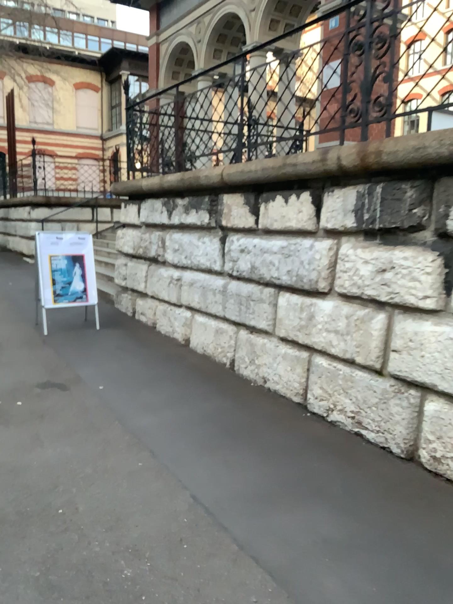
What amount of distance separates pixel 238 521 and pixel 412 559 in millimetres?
801

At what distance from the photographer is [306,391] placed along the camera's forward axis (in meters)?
3.90

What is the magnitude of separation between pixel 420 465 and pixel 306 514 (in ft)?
2.95

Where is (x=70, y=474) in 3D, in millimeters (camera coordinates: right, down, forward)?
(-869, 1004, 2824)

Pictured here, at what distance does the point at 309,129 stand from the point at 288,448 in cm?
235

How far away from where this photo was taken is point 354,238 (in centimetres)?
349

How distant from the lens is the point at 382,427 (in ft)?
10.6

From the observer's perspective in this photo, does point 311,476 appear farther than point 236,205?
No

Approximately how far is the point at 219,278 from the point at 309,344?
1.35 meters

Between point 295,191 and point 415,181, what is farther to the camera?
point 295,191

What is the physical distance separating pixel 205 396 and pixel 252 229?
1535mm

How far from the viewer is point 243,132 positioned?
4727 mm

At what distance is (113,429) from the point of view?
3428mm

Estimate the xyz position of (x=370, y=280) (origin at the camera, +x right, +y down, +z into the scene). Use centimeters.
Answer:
(97, -10, 335)

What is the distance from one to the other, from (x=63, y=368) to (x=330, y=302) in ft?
7.89

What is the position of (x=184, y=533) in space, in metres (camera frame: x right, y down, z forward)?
(-0.19, 1.11, 2.36)

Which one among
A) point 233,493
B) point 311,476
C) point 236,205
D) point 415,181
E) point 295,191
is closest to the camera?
point 233,493

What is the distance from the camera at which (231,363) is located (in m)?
4.76

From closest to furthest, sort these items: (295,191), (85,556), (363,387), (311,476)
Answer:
1. (85,556)
2. (311,476)
3. (363,387)
4. (295,191)

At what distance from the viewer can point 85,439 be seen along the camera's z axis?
327 cm

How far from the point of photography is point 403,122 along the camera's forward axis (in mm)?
3111

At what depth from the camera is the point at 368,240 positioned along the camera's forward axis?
11.1ft
